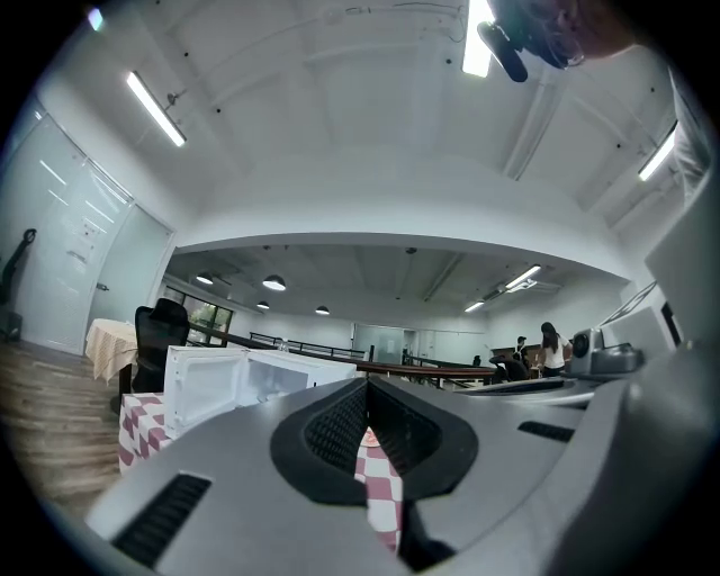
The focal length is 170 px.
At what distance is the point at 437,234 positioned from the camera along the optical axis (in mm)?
1455

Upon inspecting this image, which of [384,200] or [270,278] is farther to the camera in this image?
[270,278]

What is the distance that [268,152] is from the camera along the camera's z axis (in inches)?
79.56

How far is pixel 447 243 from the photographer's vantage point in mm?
1504

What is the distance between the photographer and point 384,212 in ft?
5.270

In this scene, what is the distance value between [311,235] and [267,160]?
196.0 centimetres

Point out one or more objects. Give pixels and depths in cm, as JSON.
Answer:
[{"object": "microwave", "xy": [242, 384], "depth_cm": 54.8}]

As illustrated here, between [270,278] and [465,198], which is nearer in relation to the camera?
[465,198]

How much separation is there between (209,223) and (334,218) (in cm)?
227.4

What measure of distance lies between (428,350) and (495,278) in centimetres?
311.9

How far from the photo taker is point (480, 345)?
5.186 m

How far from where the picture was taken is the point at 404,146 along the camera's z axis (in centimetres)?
183.4

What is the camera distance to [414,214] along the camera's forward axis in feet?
5.097

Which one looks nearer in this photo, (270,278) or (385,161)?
(385,161)

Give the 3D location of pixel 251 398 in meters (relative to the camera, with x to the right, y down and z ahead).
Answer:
(-0.462, 0.435, 0.568)

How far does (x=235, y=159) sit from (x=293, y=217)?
6.232 ft

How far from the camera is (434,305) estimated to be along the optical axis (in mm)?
5752

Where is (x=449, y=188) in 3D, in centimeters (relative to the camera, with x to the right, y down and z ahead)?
(97.3, -119.1, 161.1)
